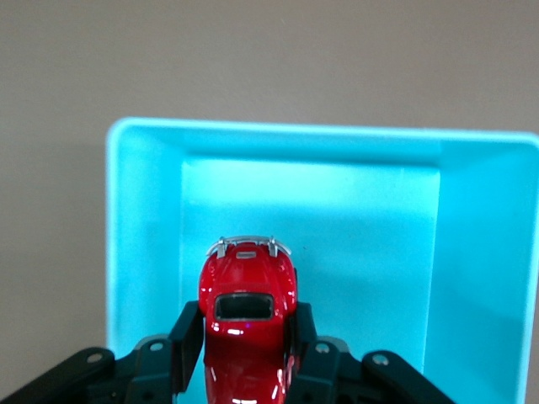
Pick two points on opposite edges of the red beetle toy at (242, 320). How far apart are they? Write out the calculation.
Physical size ≈ 3.3 cm
Edge pixels: (206, 320), (288, 320)
Apparent size = 288 - 206 = 82 px
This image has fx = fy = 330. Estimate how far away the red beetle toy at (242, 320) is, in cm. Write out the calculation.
Depth = focal length * physical size / apparent size = 330 * 3.3 / 82 = 13.3 cm
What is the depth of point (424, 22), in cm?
26.7
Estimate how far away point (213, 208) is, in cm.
28.2
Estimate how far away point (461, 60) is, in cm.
26.8
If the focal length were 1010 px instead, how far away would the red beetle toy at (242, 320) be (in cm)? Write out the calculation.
Depth = focal length * physical size / apparent size = 1010 * 3.3 / 82 = 40.6 cm
